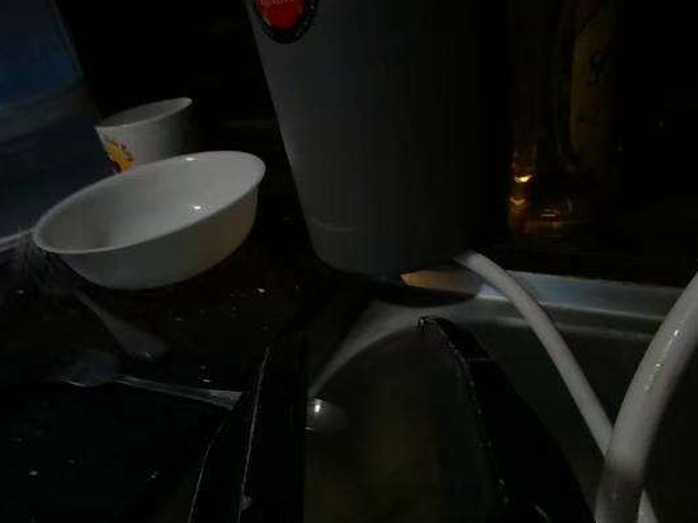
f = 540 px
**Say the depth of the white ceramic bowl located at 152,213. Use centimeters. Number only.**
40.5

**Quick one: depth of pixel 121,294 (centimeters)? Number only.**
33.8

**the depth at pixel 36,298 (centimeters)? Number only.**
35.7

**What is the depth value of pixel 176,343 (centimeters)? Number only.**
28.2

